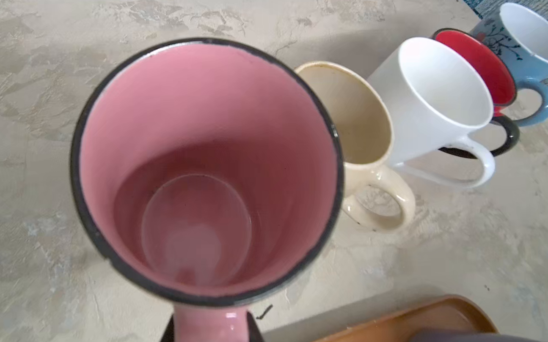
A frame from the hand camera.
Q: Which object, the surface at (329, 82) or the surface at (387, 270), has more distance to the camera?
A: The surface at (387, 270)
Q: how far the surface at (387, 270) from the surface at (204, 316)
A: Around 242 mm
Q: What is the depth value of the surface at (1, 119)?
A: Around 186 mm
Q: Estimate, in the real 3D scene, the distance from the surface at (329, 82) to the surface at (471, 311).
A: Around 220 mm
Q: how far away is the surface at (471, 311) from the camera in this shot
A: Around 297 mm
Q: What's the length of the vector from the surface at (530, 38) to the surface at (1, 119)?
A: Around 532 mm
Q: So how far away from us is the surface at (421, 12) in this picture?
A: Around 503 mm
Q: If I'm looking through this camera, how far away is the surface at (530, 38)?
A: Around 365 mm
